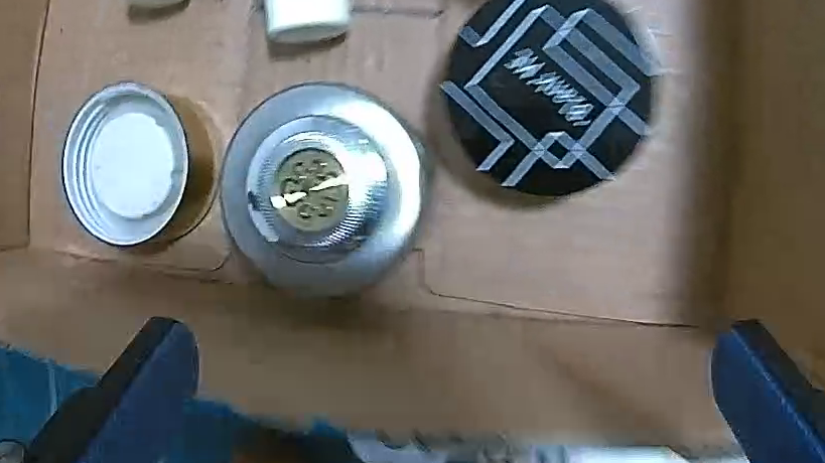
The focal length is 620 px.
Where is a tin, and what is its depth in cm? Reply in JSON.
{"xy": [126, 165], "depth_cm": 20.6}
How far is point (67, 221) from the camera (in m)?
0.234
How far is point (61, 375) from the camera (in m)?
0.233
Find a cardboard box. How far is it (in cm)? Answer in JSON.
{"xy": [801, 27], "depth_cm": 17.2}
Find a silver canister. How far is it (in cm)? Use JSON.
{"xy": [322, 190], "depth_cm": 17.5}
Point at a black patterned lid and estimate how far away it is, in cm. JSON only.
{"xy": [549, 90], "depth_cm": 18.9}
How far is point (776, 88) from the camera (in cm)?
18.9
